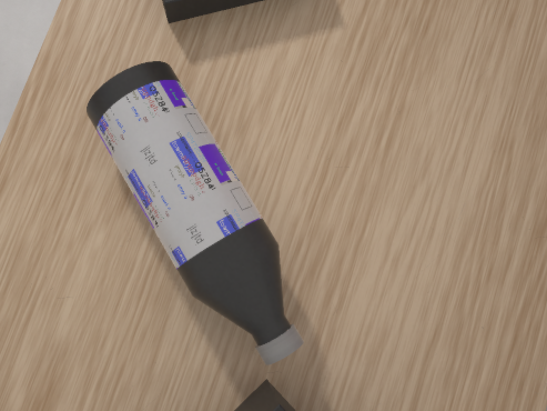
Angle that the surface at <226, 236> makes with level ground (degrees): 8
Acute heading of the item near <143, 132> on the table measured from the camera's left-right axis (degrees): 59
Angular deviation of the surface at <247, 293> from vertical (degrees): 63
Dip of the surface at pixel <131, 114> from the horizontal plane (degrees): 14
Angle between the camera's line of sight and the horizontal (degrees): 78
